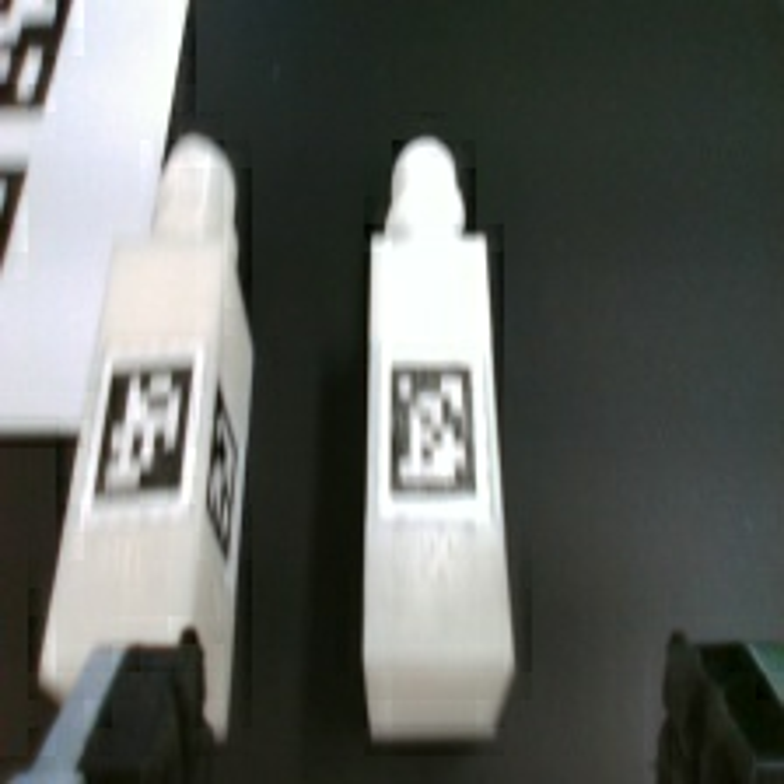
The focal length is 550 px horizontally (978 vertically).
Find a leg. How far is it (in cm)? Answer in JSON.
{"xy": [432, 439], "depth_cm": 12.4}
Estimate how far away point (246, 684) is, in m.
0.139
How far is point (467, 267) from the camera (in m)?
0.139
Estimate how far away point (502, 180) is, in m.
0.192
